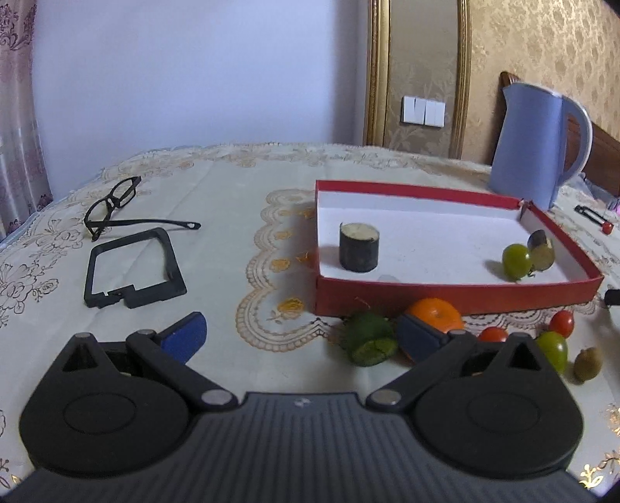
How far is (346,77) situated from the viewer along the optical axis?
830mm

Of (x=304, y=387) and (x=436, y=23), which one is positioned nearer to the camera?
(x=304, y=387)

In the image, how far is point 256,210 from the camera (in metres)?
0.339

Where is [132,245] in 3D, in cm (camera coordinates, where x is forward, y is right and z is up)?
(26.8, -17.9, -0.1)

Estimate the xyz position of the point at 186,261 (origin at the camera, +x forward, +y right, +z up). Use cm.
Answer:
(24.8, -10.5, -1.5)

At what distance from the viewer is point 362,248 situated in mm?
222

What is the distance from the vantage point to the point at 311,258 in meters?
0.254

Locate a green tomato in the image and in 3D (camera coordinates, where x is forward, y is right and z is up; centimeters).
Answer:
[516,261], at (21.5, 20.0, -1.6)

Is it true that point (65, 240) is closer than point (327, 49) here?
Yes

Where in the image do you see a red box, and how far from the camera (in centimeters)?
(447, 295), 17.6 centimeters

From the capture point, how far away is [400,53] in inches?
28.78

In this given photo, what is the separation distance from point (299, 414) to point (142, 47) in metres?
1.050

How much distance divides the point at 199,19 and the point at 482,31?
1.047m

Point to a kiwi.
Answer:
(587, 364)

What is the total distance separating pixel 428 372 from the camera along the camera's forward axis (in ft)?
0.222

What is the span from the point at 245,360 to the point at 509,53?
1414 millimetres

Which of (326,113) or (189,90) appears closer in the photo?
(189,90)

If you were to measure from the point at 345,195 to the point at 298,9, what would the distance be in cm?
78.5

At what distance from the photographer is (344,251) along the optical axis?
0.229m

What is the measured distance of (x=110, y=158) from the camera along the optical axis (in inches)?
32.30
